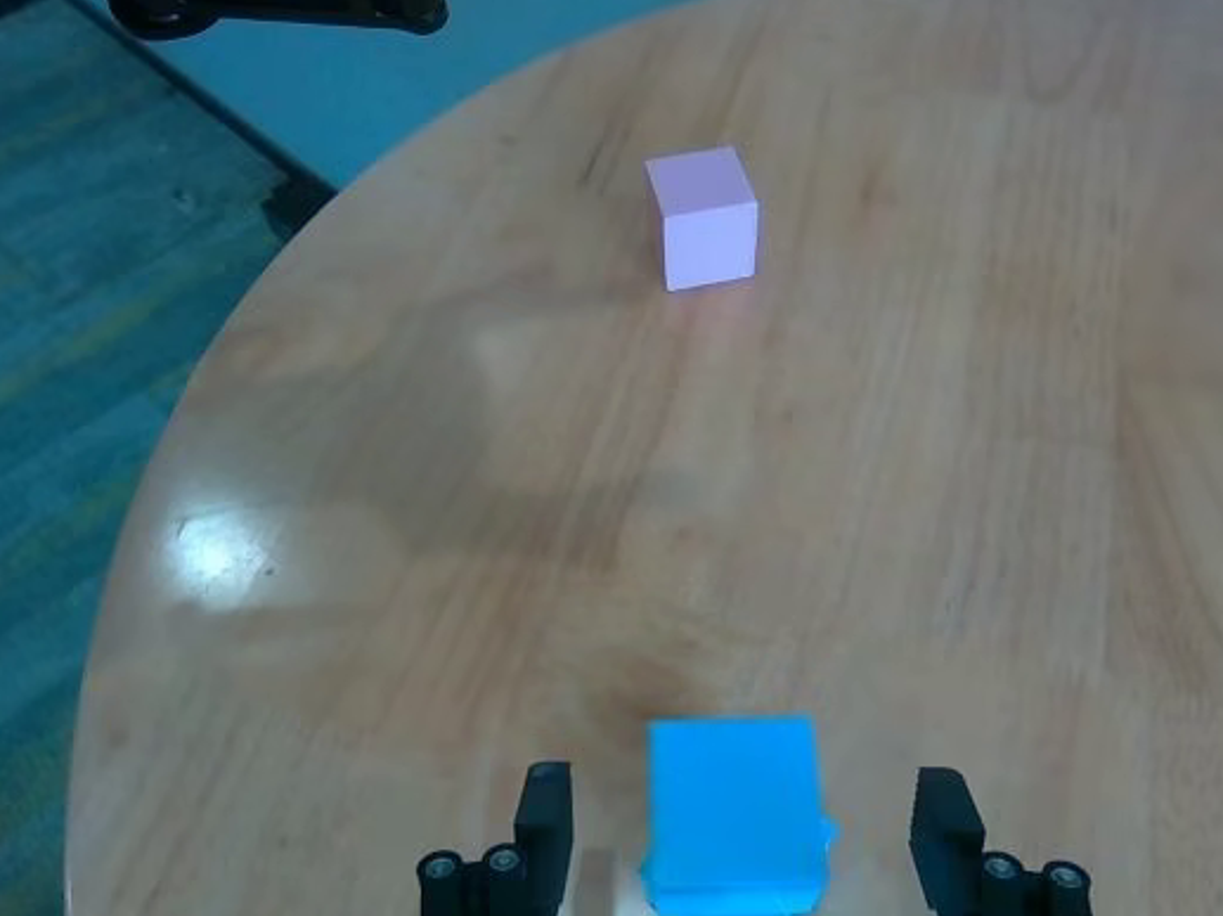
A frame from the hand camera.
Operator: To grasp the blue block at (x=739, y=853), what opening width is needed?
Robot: 3.5 cm
